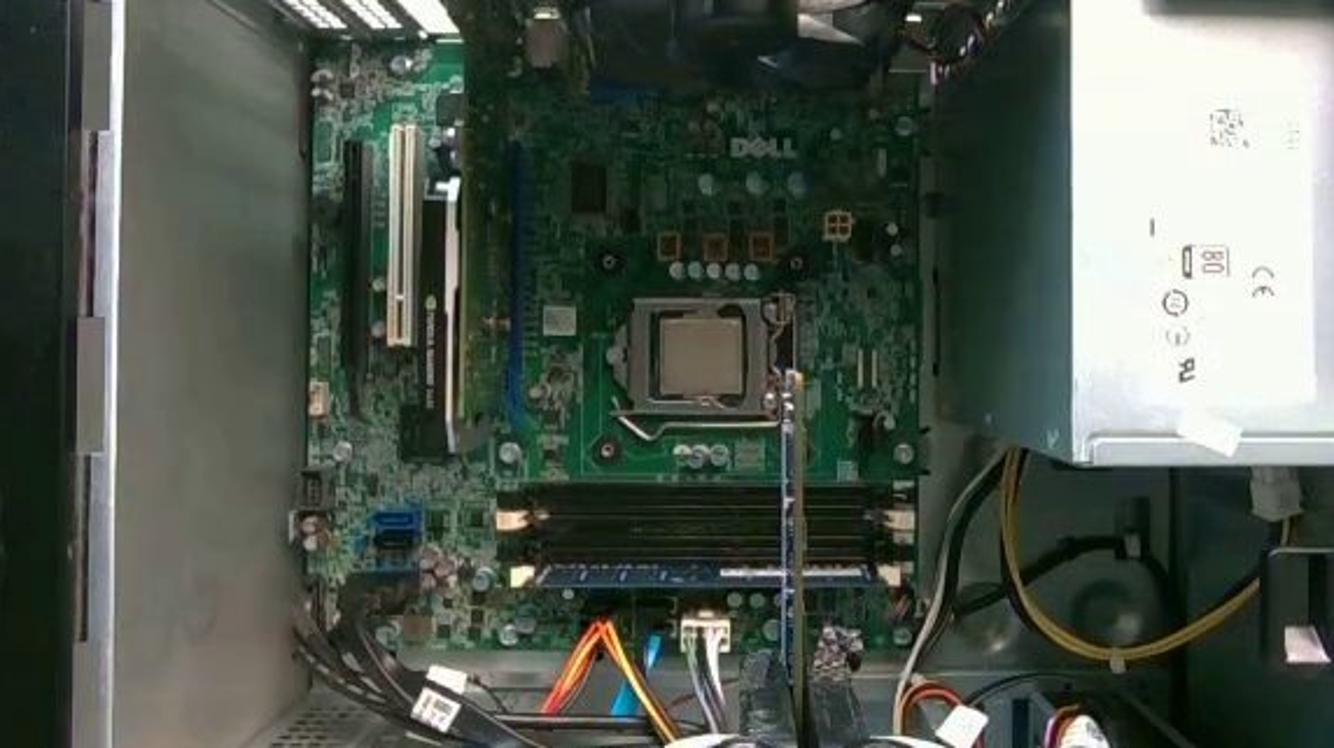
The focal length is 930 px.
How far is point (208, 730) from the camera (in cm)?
30.2
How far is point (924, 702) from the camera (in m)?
0.346
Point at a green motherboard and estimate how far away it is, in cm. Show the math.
Pixel: (570, 276)
Edges: (311, 327), (919, 350)
Size in the image = sqrt((919 - 311)^2 + (350 - 327)^2) = 608 px
True size: about 24.3 cm
Depth = focal length * true size / size in the image = 930 * 24.3 / 608 = 37.2 cm
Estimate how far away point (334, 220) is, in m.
0.362
